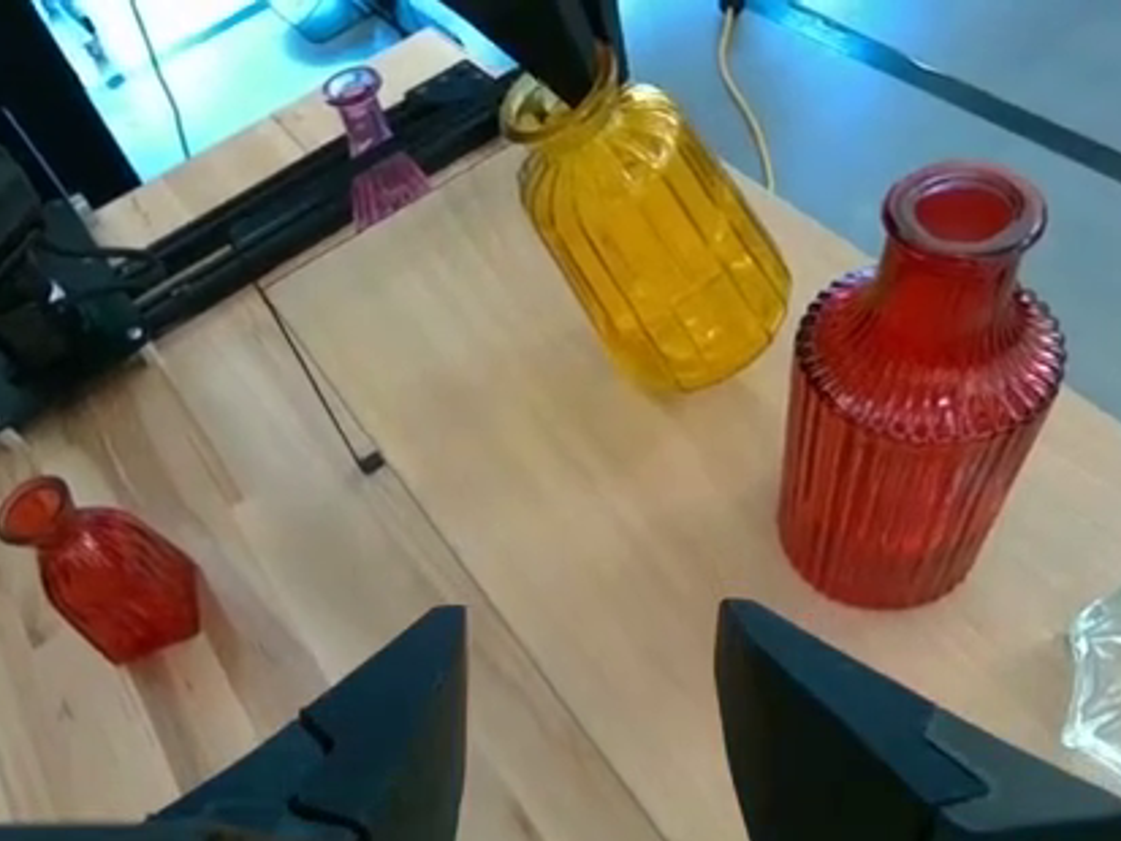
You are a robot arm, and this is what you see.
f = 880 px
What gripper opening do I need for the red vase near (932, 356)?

5.8 centimetres

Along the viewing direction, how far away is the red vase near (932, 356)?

19.2 centimetres

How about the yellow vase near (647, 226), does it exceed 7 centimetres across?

no

